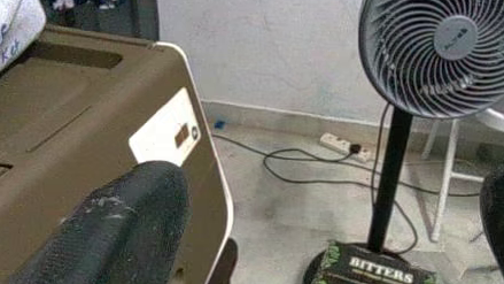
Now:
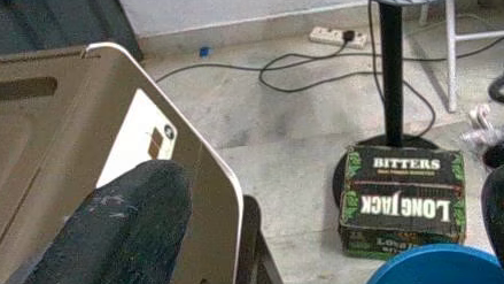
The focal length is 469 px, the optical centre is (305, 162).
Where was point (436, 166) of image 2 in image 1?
[409, 280]
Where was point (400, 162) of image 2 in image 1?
[375, 267]
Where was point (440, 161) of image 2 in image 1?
[413, 277]
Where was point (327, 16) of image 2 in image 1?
[340, 126]
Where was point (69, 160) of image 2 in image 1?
[117, 109]
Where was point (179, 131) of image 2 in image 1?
[202, 137]
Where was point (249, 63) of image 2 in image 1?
[257, 146]
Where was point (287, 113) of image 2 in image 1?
[279, 199]
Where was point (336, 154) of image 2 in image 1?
[316, 249]
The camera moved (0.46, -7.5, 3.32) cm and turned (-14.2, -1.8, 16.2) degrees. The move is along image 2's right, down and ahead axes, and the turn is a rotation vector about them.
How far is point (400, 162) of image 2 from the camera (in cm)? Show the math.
Same point in image 1: (375, 267)
Lens distortion: small
Corrected for the turn = (375, 267) rotated by (14.2, 1.8, -16.2) degrees = (399, 126)
Disparity in y = 126 - 162 = -36 px
Pixels from centre = 126 - 162 = -36 px
Depth = (focal length · move down - pixels from centre · move ahead) / disparity = (469 · (-7.5) - (-36) · 3.32) / (-36) = (-3517.5 - (-119.52)) / (-36) = -3397.98 / (-36) = 94.4 cm
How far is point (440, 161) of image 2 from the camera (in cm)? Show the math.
Same point in image 1: (413, 277)
Lens distortion: small
Corrected for the turn = (413, 277) rotated by (14.2, 1.8, -16.2) degrees = (437, 124)
Disparity in y = 124 - 161 = -37 px
Pixels from centre = 124 - 162 = -38 px
Depth = (focal length · move down - pixels from centre · move ahead) / disparity = (469 · (-7.5) - (-38) · 3.32) / (-37) = (-3517.5 - (-126.16)) / (-37) = -3391.34 / (-37) = 91.7 cm
